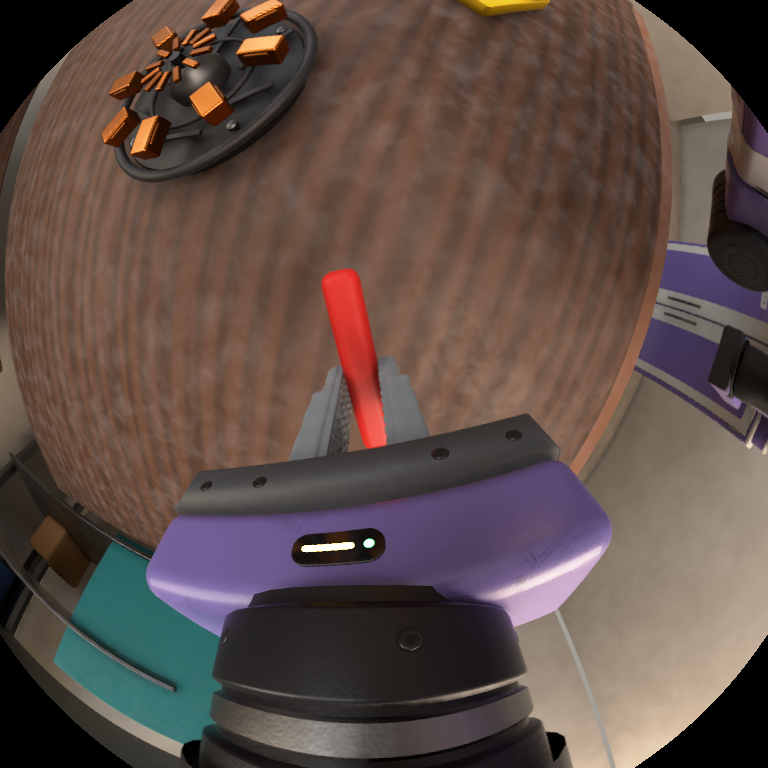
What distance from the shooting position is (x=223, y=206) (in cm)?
23.1

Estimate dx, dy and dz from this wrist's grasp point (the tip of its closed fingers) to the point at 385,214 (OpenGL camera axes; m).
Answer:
(0.014, 0.174, -0.068)

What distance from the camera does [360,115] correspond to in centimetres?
20.0

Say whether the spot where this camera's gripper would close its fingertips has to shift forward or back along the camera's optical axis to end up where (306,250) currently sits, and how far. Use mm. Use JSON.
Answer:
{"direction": "forward", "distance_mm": 79}

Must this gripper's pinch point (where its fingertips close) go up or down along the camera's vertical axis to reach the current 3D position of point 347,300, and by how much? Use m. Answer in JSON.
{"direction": "up", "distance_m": 0.041}

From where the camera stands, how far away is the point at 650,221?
0.795 ft

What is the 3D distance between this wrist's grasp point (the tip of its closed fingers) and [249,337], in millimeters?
191

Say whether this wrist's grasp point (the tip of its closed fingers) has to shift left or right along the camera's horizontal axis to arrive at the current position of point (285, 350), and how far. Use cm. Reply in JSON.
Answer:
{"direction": "left", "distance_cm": 10.2}

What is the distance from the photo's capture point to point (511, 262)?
27.9cm

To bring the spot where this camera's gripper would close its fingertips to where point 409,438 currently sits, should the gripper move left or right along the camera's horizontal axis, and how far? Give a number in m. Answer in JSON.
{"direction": "right", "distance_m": 0.022}

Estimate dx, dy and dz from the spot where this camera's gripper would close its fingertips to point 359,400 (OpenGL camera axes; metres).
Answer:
(-0.002, -0.015, 0.017)

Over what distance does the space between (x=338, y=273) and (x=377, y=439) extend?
0.107 metres

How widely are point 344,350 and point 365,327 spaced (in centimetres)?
1.8

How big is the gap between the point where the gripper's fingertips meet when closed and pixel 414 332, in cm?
14.2

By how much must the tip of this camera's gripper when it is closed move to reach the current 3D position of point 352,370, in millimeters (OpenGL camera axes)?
(-6, 3, 25)

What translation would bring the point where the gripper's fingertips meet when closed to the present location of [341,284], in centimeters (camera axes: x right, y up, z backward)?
(-1.0, 4.9, 4.6)

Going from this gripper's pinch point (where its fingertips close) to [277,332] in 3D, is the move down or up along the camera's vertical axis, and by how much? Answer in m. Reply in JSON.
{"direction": "up", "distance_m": 0.055}

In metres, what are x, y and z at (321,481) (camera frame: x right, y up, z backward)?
(-0.016, -0.025, -0.066)

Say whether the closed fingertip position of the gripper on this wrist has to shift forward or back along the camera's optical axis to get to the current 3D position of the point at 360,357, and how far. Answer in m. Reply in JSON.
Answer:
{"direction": "back", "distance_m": 0.028}

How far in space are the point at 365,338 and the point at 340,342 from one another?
14 mm
